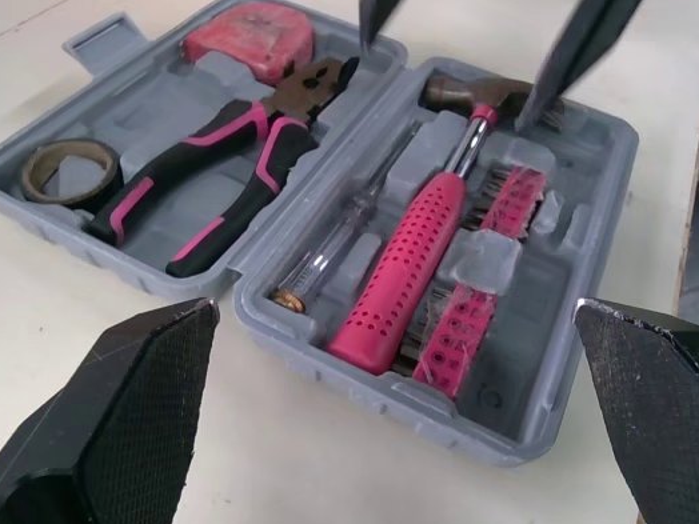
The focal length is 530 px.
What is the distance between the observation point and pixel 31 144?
234mm

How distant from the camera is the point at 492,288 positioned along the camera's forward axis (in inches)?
8.04

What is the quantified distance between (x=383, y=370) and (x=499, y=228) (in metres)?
0.087

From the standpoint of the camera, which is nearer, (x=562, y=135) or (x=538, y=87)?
(x=538, y=87)

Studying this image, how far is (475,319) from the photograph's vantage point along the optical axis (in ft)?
0.641

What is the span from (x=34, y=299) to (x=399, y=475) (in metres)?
0.152

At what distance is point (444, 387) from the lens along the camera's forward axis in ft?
0.582

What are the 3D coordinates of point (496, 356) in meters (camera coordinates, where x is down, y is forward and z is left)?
(0.036, 0.196, -0.056)

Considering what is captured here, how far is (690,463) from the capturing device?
0.068 metres

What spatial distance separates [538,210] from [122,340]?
0.206 metres

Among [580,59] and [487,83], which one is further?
[487,83]

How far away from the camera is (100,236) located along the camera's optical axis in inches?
8.19

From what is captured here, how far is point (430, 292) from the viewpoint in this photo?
8.25 inches

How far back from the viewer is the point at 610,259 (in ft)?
0.799

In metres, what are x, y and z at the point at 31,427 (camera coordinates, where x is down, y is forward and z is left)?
(0.019, 0.061, 0.037)

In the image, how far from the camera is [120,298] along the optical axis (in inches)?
7.99

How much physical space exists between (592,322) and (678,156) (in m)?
0.253

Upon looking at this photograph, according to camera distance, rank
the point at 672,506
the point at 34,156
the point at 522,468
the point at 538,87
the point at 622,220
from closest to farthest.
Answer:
the point at 672,506 → the point at 522,468 → the point at 538,87 → the point at 34,156 → the point at 622,220

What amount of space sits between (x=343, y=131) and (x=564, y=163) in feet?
0.370

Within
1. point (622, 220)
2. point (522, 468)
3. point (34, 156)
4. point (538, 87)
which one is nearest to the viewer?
point (522, 468)

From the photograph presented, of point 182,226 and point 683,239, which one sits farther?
point 683,239

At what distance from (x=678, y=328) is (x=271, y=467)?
133 millimetres

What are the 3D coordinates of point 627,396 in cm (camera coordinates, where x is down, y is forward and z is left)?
(2.2, 8.5, -4.6)
